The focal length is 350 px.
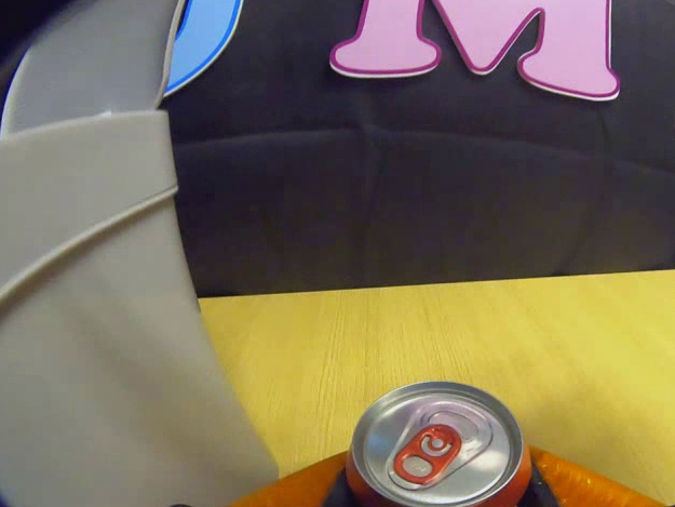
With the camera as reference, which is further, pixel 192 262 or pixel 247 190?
pixel 192 262

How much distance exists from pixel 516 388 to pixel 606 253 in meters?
0.329

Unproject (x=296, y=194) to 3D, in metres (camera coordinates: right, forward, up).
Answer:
(-0.053, 0.418, 0.082)

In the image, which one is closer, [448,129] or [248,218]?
[448,129]

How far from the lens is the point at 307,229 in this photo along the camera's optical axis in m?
0.449

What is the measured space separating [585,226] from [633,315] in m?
0.169

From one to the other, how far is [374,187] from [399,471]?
0.365 meters

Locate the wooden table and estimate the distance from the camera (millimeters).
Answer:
(612, 365), 280 millimeters

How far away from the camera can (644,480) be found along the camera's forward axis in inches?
5.54

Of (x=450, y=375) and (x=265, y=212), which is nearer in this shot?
(x=450, y=375)

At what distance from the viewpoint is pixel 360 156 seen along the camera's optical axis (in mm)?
388

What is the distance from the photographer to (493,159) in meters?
0.373

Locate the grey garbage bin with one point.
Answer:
(71, 333)

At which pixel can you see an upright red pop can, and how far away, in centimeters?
(437,457), 8.7 centimeters

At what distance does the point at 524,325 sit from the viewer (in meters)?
0.378

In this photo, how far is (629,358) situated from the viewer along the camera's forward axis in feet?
0.925

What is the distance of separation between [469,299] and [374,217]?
7.26 inches

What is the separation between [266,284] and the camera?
50.7 cm

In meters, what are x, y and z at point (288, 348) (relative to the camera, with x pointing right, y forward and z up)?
(-0.064, 0.406, -0.127)

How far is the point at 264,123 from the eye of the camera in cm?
37.0
